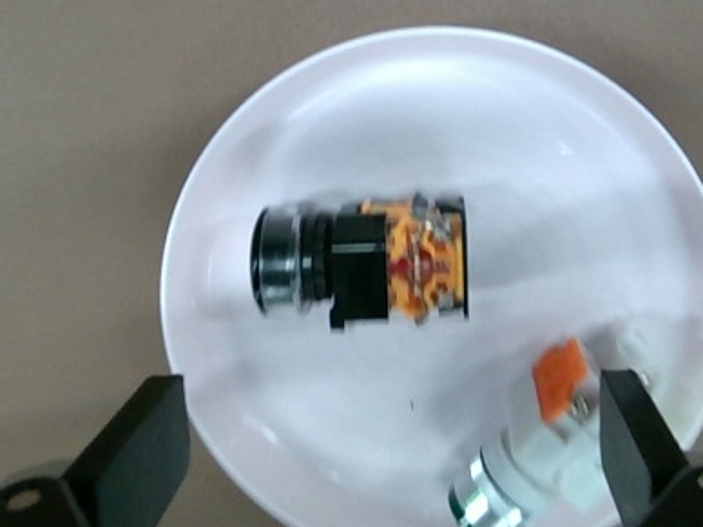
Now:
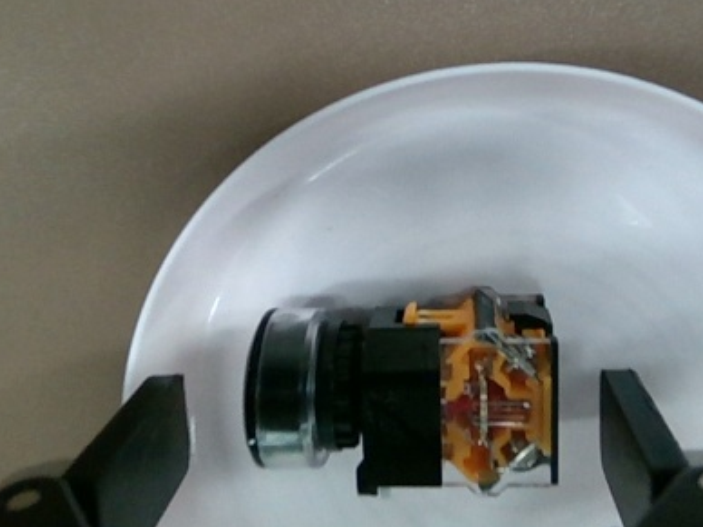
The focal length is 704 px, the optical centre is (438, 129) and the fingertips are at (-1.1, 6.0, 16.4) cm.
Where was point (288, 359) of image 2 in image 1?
[280, 240]
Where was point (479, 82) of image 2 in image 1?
[415, 42]
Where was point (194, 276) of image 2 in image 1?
[208, 190]
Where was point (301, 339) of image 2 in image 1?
[289, 227]
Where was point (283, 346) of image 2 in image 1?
[276, 232]
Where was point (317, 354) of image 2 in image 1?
[300, 237]
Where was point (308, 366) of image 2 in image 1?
[295, 245]
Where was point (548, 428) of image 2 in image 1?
[460, 279]
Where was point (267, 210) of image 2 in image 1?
[259, 141]
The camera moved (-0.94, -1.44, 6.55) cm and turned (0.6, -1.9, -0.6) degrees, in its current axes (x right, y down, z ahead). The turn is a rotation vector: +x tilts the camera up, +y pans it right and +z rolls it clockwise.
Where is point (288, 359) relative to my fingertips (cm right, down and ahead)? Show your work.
In image 1: (280, 240)
Lens distortion: small
Without the rotation = (280, 240) rotated by (-0.6, 1.9, 0.6) degrees = (303, 245)
Parallax in y = 245 - 359 = -114 px
Pixels from centre = 245 - 129 = 116 px
Depth = (focal length × move down - pixels from centre × move ahead) / parallax = (704 × (-1.44) - 116 × 6.55) / (-114) = (-1013.76 - 759.8) / (-114) = -1773.56 / (-114) = 15.6 cm
Right of the camera = (x - centre x) × depth / focal length = (288 - 438) × 15.6 / 704 = -3.3 cm
Down from the camera = (y - centre y) × depth / focal length = (359 - 129) × 15.6 / 704 = 5.1 cm
Offset = (right, down, depth) - fingertips = (-3.3, 5.1, 15.6) - (-1.1, 6.0, 16.4) = (-2.2, -0.9, -0.8) cm
Between the fingers? maybe
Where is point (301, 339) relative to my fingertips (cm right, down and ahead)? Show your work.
In image 1: (289, 227)
Lens distortion: small
Without the rotation = (289, 227) rotated by (-0.6, 1.9, 0.6) degrees = (312, 232)
Parallax in y = 232 - 339 = -107 px
Pixels from centre = 232 - 129 = 103 px
Depth = (focal length × move down - pixels from centre × move ahead) / parallax = (704 × (-1.44) - 103 × 6.55) / (-107) = (-1013.76 - 674.65) / (-107) = -1688.41 / (-107) = 15.8 cm
Right of the camera = (x - centre x) × depth / focal length = (301 - 438) × 15.8 / 704 = -3.1 cm
Down from the camera = (y - centre y) × depth / focal length = (339 - 129) × 15.8 / 704 = 4.7 cm
Offset = (right, down, depth) - fingertips = (-3.1, 4.7, 15.8) - (-1.1, 6.0, 16.4) = (-2.0, -1.3, -0.6) cm
Between the fingers? maybe
